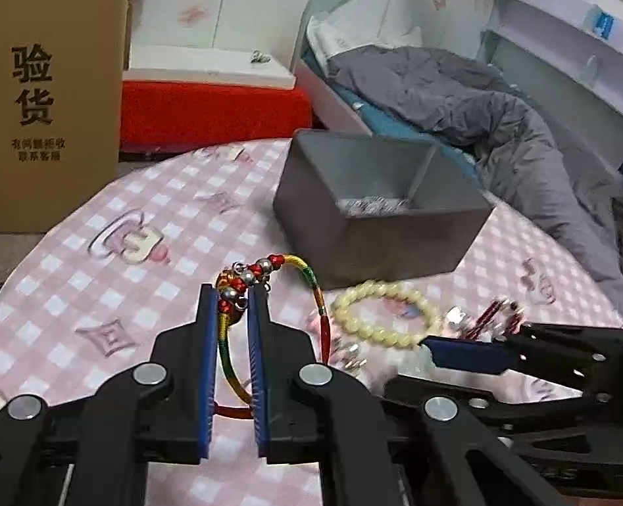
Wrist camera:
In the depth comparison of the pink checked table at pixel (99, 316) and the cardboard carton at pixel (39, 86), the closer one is the pink checked table.
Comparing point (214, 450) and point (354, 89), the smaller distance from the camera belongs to point (214, 450).
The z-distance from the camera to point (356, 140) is 31.0 cm.
